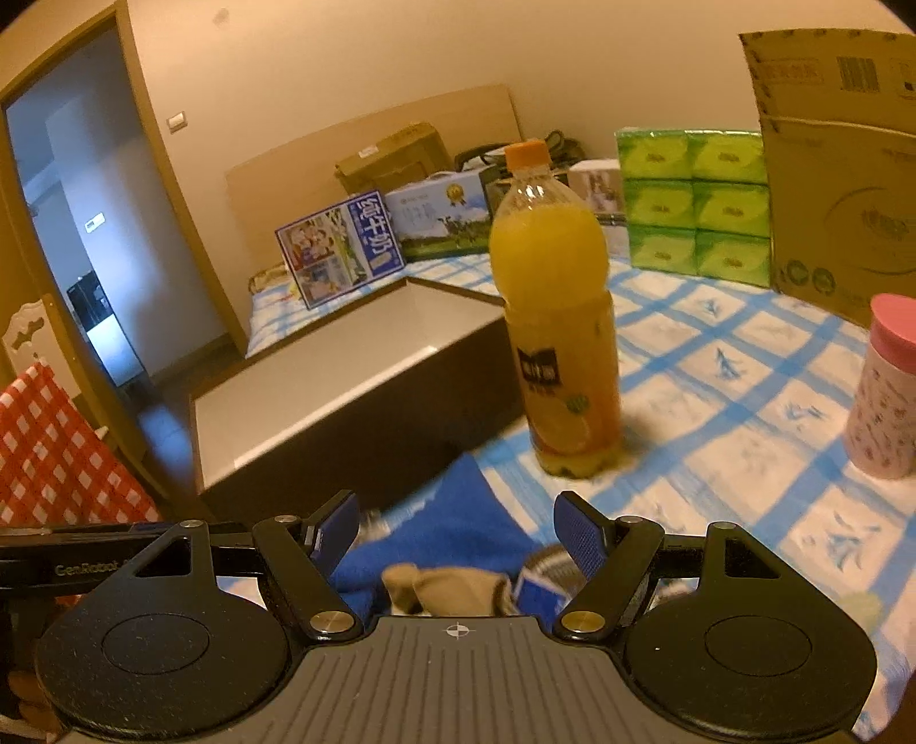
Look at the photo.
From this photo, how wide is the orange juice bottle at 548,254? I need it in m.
0.081 m
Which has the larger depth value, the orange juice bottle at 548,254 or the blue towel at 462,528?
the blue towel
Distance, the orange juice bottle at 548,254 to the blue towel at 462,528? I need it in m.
0.210 m
